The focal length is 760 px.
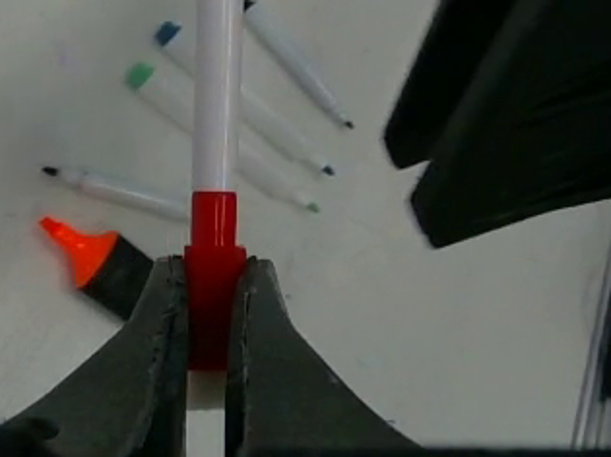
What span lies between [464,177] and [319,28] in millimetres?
252

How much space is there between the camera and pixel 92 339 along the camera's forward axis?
30.0 cm

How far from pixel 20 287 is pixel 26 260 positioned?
0.035 feet

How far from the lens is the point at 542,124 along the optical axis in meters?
0.164

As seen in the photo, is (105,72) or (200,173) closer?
(200,173)

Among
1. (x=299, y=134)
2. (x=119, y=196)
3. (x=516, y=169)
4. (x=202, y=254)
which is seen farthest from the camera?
(x=299, y=134)

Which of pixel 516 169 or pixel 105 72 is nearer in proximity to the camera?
pixel 516 169

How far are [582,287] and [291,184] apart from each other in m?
0.233

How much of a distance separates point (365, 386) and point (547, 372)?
140mm

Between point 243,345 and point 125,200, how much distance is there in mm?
225

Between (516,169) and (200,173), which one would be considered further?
(516,169)

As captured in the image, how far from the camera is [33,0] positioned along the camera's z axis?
0.308 m

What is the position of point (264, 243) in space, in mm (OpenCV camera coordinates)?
(-19, 6, 357)

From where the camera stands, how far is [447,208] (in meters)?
0.176

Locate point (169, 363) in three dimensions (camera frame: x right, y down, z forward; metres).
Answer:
(-0.018, 0.018, 0.103)

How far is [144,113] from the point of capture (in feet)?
1.086

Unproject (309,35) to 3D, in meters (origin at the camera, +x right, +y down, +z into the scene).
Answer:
(0.002, -0.104, 0.398)

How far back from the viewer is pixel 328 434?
0.250 feet

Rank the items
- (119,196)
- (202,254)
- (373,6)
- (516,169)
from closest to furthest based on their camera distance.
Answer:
1. (202,254)
2. (516,169)
3. (119,196)
4. (373,6)

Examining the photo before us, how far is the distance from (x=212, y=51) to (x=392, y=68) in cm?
29.9

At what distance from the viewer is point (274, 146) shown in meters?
0.370

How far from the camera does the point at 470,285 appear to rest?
434 mm

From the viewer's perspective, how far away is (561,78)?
159 mm
